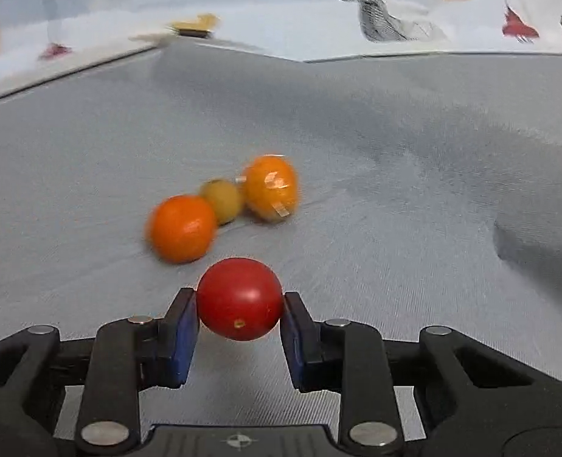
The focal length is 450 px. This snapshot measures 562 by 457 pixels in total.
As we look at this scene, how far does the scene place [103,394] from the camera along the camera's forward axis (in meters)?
0.067

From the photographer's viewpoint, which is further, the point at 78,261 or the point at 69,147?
the point at 69,147

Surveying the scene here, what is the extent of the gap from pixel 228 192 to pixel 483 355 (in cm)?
19.5

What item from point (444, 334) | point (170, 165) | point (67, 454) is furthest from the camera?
point (170, 165)

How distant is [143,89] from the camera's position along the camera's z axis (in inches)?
13.52

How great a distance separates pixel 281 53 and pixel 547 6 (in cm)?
48.1

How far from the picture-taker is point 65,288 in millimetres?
218

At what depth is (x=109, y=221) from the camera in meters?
0.253

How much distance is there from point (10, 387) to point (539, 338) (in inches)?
9.37

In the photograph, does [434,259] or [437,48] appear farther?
[437,48]

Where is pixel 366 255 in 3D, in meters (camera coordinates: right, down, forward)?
(0.047, 0.015, 0.247)

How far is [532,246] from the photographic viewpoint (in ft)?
0.805

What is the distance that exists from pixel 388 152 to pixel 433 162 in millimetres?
32

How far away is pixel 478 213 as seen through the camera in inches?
10.68

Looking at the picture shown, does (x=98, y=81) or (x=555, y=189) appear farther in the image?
(x=98, y=81)

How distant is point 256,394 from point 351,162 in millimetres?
169

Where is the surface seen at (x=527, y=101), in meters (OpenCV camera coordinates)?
(0.256, -0.124, 0.407)

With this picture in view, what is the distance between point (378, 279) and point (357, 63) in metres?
0.270

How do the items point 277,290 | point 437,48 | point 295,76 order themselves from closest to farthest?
point 277,290
point 295,76
point 437,48

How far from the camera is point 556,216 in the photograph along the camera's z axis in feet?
0.783

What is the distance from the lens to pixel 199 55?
13.88 inches

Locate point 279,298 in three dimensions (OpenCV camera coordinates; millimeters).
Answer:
(0, 21, 134)

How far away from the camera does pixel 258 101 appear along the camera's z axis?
332mm
